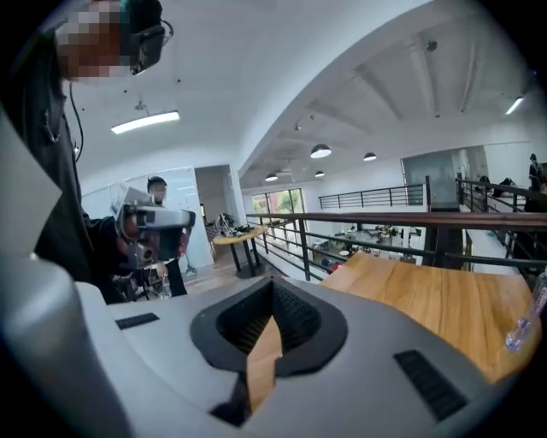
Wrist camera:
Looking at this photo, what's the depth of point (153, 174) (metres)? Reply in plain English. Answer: Its depth is about 1.859 meters.
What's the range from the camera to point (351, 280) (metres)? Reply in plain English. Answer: Its depth is about 0.361 meters.
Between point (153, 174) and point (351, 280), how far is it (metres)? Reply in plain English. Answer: Estimated: 3.064 meters.
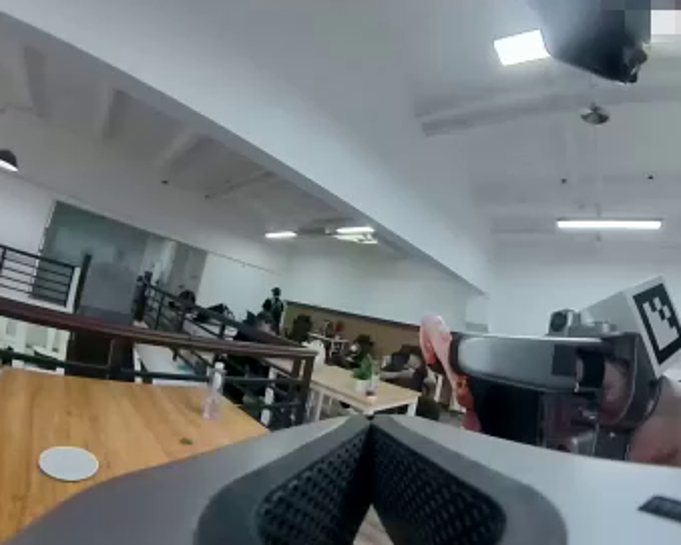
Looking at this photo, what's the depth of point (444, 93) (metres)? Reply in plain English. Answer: Its depth is about 2.005 meters.
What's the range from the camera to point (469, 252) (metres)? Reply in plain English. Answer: Its depth is about 3.229 meters.
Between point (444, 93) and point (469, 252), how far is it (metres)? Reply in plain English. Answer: Estimated: 1.794 meters.
